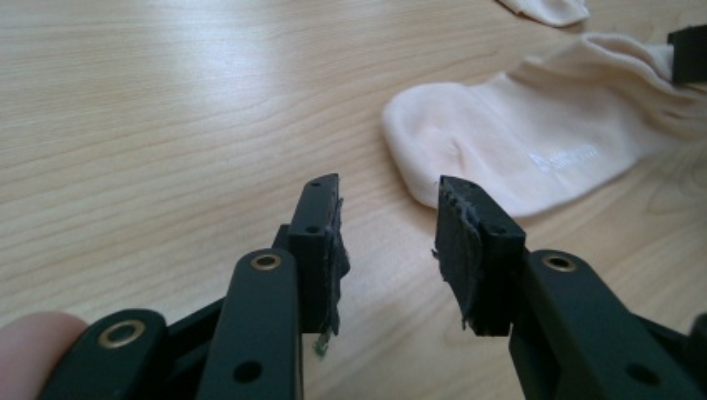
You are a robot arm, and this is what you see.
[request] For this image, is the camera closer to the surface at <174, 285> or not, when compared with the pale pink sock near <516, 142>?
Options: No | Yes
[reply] Yes
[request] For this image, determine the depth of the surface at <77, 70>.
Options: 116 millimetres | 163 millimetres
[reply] 163 millimetres
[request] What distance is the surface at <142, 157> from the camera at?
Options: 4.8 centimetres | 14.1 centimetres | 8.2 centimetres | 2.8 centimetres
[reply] 14.1 centimetres
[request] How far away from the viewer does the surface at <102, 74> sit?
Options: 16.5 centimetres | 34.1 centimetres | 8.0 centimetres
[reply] 16.5 centimetres
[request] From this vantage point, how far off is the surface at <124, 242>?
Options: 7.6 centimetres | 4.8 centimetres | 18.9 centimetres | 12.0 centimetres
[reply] 12.0 centimetres
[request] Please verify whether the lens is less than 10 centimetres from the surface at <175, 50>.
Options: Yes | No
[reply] No
